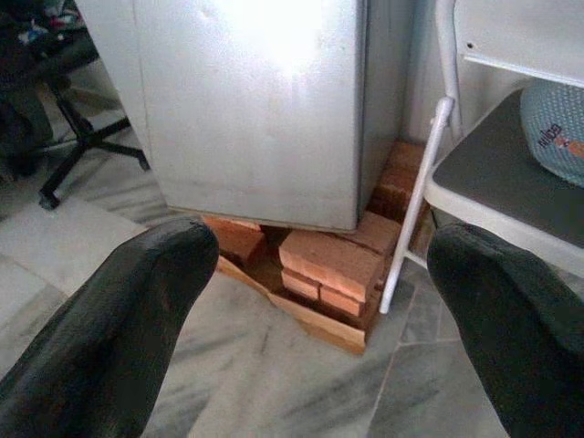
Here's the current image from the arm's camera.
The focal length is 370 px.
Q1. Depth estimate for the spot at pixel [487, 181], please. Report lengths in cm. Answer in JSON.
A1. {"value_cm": 55.2}

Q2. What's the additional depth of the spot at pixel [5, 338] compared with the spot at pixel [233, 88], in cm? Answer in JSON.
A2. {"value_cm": 29.0}

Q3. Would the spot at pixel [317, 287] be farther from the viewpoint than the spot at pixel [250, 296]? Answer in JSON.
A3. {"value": false}

